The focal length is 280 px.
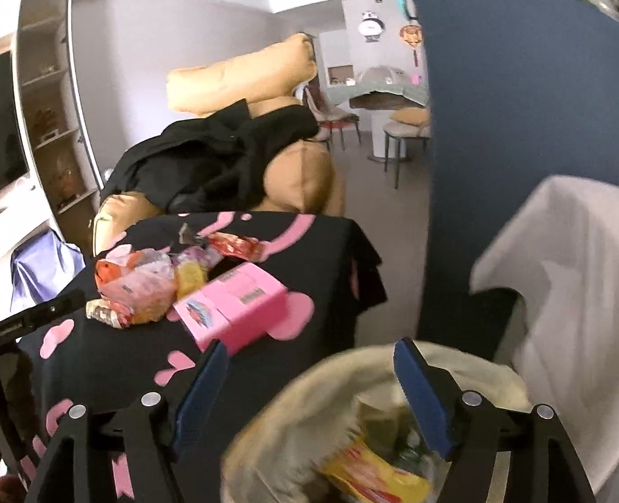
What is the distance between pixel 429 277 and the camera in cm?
41.6

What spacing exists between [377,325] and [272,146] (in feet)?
2.42

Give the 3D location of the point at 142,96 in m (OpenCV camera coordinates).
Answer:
(-1.497, -1.434, 1.901)

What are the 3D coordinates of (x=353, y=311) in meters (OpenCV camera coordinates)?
(0.067, 0.090, 0.413)

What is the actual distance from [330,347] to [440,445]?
245mm

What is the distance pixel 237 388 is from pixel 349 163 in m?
2.74

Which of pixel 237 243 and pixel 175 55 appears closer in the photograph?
pixel 237 243

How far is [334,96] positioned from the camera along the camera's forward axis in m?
2.25

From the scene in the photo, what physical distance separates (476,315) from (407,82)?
227.9 centimetres

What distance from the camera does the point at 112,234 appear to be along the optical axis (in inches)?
25.70

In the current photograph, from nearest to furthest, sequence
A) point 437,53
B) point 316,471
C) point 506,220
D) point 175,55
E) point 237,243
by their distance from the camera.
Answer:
1. point 316,471
2. point 437,53
3. point 506,220
4. point 237,243
5. point 175,55

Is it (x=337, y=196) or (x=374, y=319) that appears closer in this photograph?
(x=337, y=196)

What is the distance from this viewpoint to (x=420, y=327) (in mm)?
473

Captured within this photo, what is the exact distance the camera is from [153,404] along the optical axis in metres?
0.06

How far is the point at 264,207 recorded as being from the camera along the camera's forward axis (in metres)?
0.64

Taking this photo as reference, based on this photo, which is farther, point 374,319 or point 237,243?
point 374,319

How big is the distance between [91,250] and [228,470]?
7.034 feet

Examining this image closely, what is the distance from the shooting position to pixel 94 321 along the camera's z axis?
1.079 ft

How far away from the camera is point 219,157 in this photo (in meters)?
0.74

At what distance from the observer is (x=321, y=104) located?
316.8cm

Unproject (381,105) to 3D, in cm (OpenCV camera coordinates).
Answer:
(62.7, -130.5, 217.9)

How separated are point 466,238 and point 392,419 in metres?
0.27

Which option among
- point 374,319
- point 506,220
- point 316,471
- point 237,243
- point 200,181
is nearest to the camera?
point 316,471
